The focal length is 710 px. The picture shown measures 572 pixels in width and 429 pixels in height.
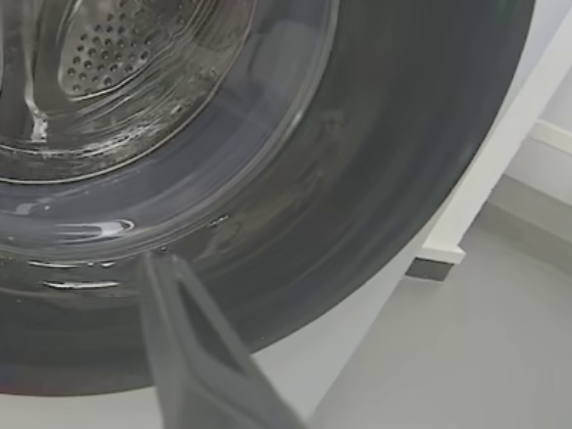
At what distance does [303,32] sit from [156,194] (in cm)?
14.5

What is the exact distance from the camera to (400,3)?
42.9 centimetres

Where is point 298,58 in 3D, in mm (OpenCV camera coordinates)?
(6, -95, 458)

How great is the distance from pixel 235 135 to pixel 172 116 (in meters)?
0.047

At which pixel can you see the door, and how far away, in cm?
(409, 20), 43.4 cm

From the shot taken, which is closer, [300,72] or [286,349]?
[300,72]

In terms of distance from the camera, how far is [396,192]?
18.92 inches

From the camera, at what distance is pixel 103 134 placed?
48.8 cm

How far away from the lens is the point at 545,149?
2.048 metres

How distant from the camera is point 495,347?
1378mm

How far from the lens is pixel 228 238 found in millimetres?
481

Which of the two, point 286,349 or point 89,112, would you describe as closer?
point 89,112

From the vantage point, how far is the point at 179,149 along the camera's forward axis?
1.664ft

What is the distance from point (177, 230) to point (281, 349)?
0.545ft

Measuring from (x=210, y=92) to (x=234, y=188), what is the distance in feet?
0.224

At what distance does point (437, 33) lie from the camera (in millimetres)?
438

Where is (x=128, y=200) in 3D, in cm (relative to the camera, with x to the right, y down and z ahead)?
(-10.8, -1.0, 49.8)
